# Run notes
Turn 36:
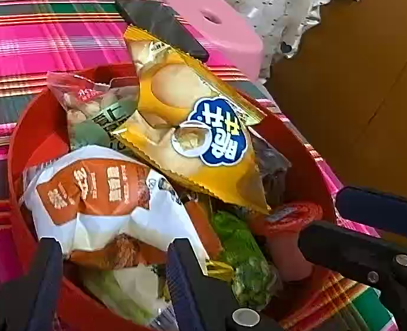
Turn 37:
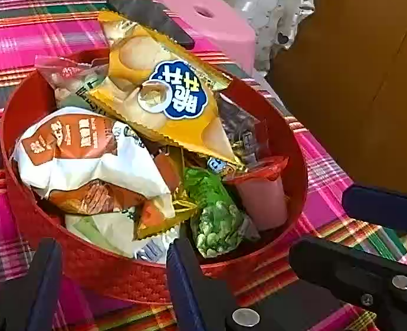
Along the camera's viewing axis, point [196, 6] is 741 millimetres out.
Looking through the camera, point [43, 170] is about 164 millimetres away.
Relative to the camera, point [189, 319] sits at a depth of 87 millimetres.
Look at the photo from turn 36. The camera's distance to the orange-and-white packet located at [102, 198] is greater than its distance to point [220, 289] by 58 millimetres.
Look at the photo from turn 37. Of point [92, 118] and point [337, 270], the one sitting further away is point [92, 118].
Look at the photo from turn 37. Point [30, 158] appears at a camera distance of 165 millimetres.
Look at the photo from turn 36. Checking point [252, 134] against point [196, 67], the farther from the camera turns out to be point [252, 134].
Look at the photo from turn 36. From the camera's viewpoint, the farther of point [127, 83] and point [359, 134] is point [359, 134].
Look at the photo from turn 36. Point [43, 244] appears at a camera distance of 105 millimetres.
